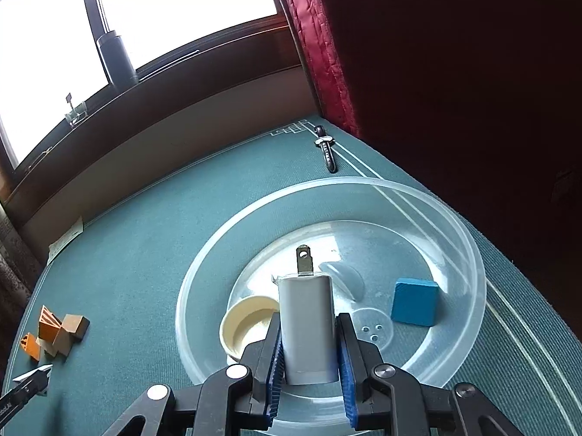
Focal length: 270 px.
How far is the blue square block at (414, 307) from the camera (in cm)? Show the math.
Actual span ≈ 3.2 cm
Opposite edges: (413, 325), (418, 278)
Span in the image = √((418 − 413)² + (325 − 278)²) = 47 px
Depth = focal length × actual span ÷ span in the image = 270 × 3.2 ÷ 47 = 18.4 cm
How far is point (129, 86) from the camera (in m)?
0.450
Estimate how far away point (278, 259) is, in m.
0.253
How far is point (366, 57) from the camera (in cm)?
32.9
